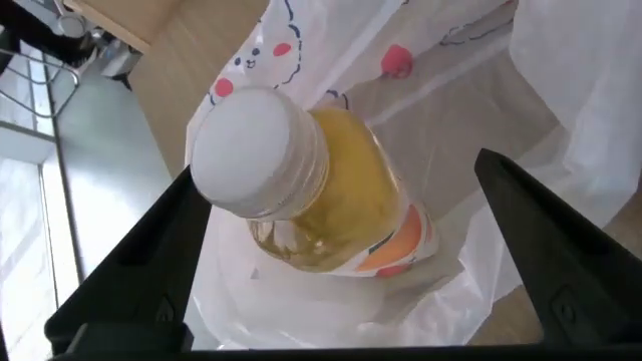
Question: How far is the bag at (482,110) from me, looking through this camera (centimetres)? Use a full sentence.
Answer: Relative to the camera, the bag at (482,110) sits at a depth of 22.6cm.

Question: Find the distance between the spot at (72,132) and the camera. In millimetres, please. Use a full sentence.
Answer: The range from the camera to the spot at (72,132) is 2340mm.

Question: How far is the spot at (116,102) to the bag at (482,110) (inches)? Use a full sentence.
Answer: The straight-line distance between the spot at (116,102) and the bag at (482,110) is 97.7in.

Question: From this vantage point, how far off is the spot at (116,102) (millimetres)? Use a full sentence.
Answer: The spot at (116,102) appears at a camera distance of 2175mm.

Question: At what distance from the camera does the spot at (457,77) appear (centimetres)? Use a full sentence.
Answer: The spot at (457,77) appears at a camera distance of 24.3cm.

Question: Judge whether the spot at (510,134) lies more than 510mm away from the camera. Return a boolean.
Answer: False

